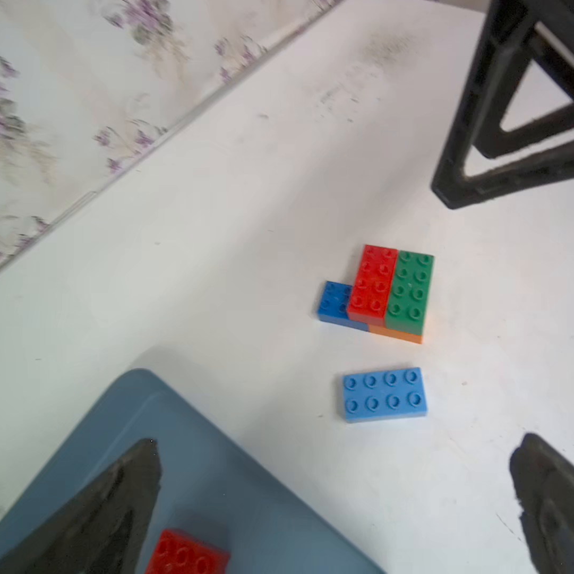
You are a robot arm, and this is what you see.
how far r the fingers from the green brick at (x=414, y=267)
Answer in cm.
Right now, the green brick at (x=414, y=267) is 22.6cm from the gripper tips.

I need to line up with the blue square brick at (x=386, y=393). How far sideways (cm)?
The left/right displacement of the blue square brick at (x=386, y=393) relative to the tool tip is 3.7cm right.

How far is the blue square brick at (x=386, y=393) in front of your fingers, counting only the gripper's forward direction (cm)?
Measured along the approach axis, the fingertips are short of the blue square brick at (x=386, y=393) by 14.2cm.

